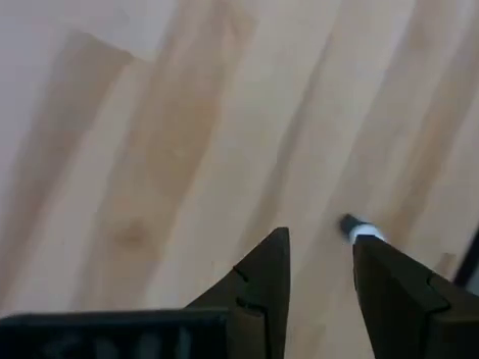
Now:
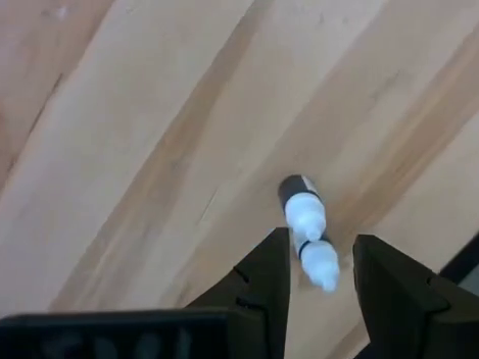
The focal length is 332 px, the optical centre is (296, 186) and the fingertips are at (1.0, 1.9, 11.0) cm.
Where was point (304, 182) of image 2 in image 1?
[354, 217]
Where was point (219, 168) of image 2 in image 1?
[295, 224]
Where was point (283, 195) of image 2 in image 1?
[344, 230]
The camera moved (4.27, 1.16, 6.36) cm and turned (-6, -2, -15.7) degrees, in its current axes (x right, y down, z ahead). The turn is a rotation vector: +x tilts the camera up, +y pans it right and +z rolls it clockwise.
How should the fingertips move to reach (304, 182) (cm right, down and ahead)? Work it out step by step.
In image 1: (354, 217)
Lens distortion: small
Corrected for the turn = (354, 217) rotated by (6, 2, 15.7) degrees = (360, 199)
Disparity in x = 360 - 304 = 56 px
Pixels from centre = 360 - 296 = 64 px
Depth = (focal length × move right - pixels from centre × move ahead) / disparity = (332 × 4.27 - 64 × 6.36) / 56 = (1417.64 - 407.04) / 56 = 1010.6 / 56 = 18.0 cm
Right of the camera = (x - centre x) × depth / focal length = (304 - 296) × 18.0 / 332 = 0.4 cm
Down from the camera = (y - centre y) × depth / focal length = (182 - 186) × 18.0 / 332 = -0.2 cm
Offset = (right, down, depth) - fingertips = (0.4, -0.2, 18.0) - (1.0, 1.9, 11.0) = (-0.6, -2.1, 7.0) cm
Between the fingers? no
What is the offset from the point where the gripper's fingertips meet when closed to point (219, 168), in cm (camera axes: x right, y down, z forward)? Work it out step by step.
In image 1: (295, 224)
Lens distortion: small
Corrected for the turn = (295, 224) rotated by (6, 2, 15.7) degrees = (301, 189)
Disparity in x = 301 - 219 = 82 px
Pixels from centre = 301 - 296 = 5 px
Depth = (focal length × move right - pixels from centre × move ahead) / disparity = (332 × 4.27 - 5 × 6.36) / 82 = (1417.64 - 31.8) / 82 = 1385.84 / 82 = 16.9 cm
Right of the camera = (x - centre x) × depth / focal length = (219 - 296) × 16.9 / 332 = -3.9 cm
Down from the camera = (y - centre y) × depth / focal length = (168 - 186) × 16.9 / 332 = -0.9 cm
Offset = (right, down, depth) - fingertips = (-3.9, -0.9, 16.9) - (1.0, 1.9, 11.0) = (-4.9, -2.8, 5.9) cm
Between the fingers? no
